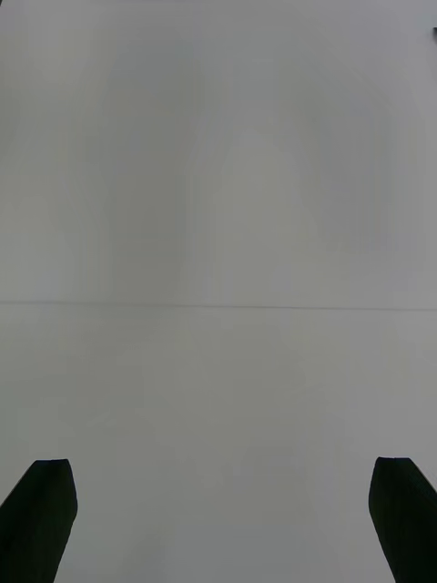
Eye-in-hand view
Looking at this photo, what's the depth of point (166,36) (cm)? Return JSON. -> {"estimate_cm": 44.8}
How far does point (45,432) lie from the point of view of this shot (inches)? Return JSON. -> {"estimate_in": 11.6}
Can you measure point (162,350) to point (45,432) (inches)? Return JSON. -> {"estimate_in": 4.6}
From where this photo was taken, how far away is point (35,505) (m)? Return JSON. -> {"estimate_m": 0.077}
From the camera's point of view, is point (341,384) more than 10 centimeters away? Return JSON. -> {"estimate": true}
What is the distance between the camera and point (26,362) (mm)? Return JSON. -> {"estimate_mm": 316}
